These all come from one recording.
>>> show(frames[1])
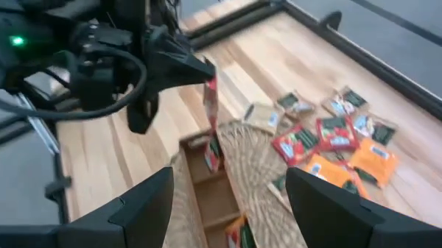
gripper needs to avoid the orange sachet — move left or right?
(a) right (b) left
b

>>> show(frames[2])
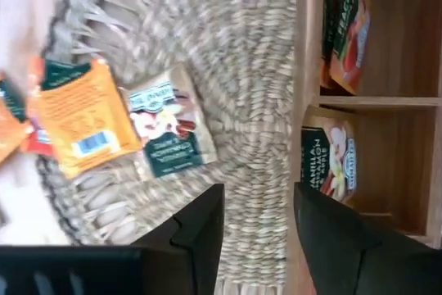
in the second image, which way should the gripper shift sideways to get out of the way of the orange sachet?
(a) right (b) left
a

